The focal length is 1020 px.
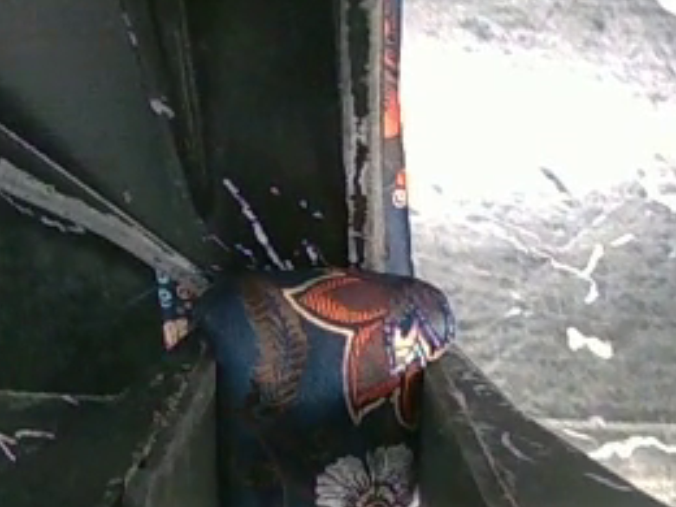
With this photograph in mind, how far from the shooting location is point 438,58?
16.6 cm

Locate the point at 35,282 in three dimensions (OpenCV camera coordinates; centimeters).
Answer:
(-4.8, 0.4, 15.9)

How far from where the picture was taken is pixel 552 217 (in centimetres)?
17.1

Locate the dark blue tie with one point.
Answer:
[334,336]

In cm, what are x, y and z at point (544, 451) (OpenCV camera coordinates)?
(2.0, 1.9, 9.9)

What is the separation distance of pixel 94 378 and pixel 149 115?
56 mm

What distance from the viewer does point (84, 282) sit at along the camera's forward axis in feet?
0.526

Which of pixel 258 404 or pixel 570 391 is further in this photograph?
pixel 570 391

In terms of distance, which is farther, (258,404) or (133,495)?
(258,404)

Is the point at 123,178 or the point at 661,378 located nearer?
the point at 123,178

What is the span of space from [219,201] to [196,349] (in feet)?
0.063

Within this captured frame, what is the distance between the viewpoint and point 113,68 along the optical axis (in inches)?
4.62

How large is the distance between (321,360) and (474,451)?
0.032 metres

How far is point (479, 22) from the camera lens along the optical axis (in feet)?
0.547

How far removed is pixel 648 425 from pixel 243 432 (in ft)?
0.265

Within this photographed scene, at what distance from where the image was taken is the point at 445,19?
0.166 metres

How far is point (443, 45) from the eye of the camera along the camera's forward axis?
16.6 cm

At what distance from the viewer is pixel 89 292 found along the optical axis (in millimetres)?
160
